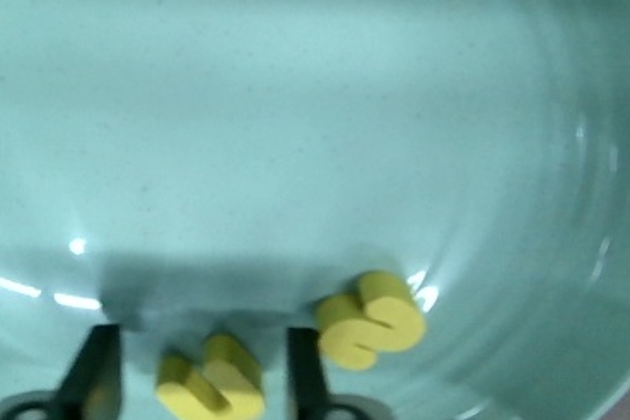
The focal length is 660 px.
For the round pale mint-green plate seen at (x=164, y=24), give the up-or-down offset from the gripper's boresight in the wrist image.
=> up: 8.3cm
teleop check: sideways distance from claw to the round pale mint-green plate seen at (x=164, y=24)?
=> left: 0.5cm
